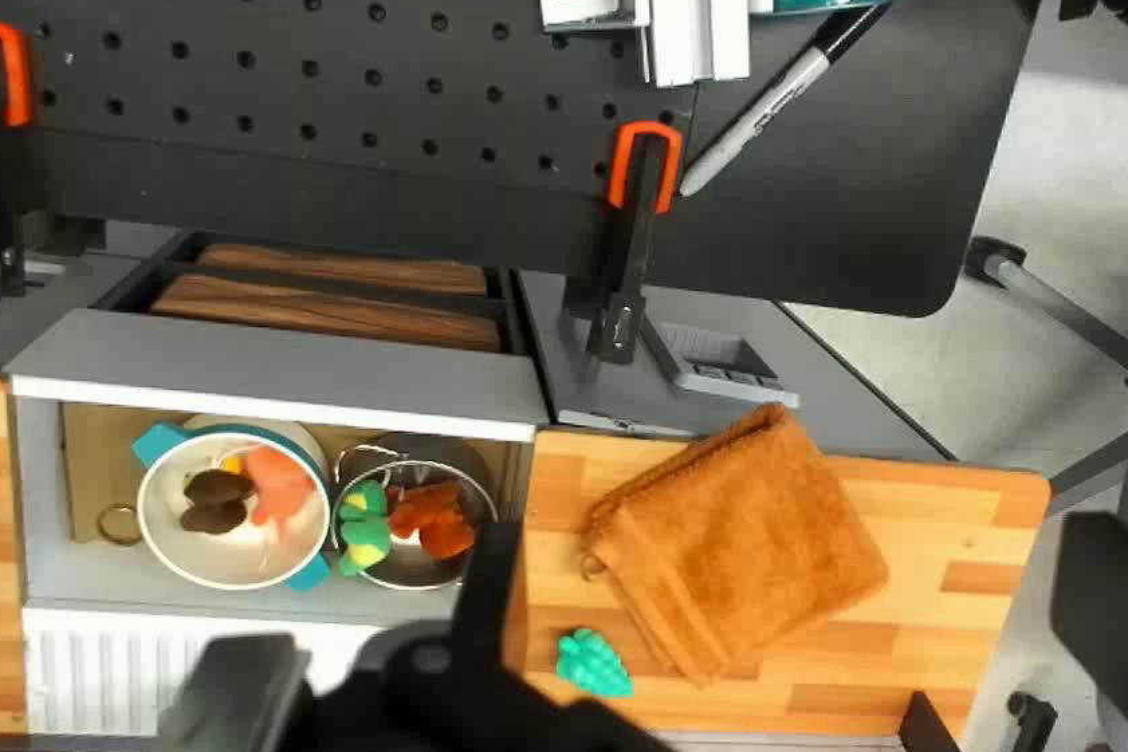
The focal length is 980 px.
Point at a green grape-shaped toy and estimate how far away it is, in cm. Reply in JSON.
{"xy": [592, 665], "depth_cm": 70.1}
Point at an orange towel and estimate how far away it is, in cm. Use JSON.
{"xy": [743, 542], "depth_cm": 69.1}
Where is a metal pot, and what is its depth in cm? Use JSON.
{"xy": [413, 582], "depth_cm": 74.7}
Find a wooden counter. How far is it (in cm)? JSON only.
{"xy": [942, 527], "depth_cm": 73.6}
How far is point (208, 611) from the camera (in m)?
0.69
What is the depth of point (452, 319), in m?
0.93
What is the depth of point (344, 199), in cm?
43.7
